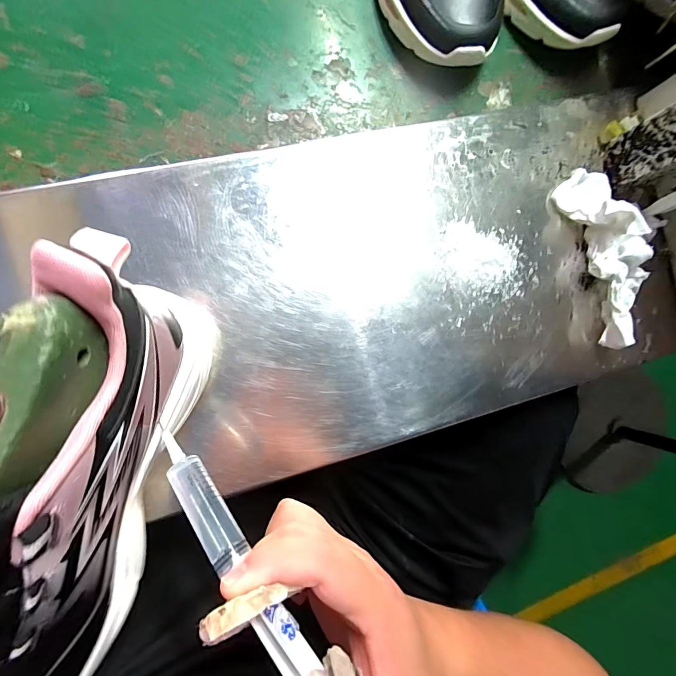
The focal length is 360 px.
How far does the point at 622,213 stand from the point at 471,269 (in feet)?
0.38

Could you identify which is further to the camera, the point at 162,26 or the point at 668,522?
the point at 668,522

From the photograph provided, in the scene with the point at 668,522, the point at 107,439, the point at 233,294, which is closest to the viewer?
the point at 107,439

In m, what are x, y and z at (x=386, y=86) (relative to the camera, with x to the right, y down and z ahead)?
(0.041, -0.212, 0.301)

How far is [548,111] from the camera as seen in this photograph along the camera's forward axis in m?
0.29

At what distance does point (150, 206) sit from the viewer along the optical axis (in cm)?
24.5

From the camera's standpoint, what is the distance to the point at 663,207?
0.913 feet

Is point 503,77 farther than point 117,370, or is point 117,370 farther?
point 503,77

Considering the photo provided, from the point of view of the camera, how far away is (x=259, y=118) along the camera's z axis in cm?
28.6

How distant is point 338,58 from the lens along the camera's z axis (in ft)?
0.97

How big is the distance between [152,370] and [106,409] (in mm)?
28

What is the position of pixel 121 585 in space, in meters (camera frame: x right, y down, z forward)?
(-0.124, 0.141, 0.204)

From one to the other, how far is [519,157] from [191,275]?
0.893 feet

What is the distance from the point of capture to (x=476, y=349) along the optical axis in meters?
0.28

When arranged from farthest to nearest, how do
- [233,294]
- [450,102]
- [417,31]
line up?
[450,102] > [417,31] > [233,294]

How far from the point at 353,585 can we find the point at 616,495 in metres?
1.10

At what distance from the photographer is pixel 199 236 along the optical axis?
0.822 feet

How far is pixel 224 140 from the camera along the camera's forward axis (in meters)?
0.28

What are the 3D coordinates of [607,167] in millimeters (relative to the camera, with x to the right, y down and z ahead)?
(224, -142, 297)

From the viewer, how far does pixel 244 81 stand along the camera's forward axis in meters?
0.28

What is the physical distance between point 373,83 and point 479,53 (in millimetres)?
83

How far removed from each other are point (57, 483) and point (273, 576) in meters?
0.09

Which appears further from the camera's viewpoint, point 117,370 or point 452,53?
point 452,53
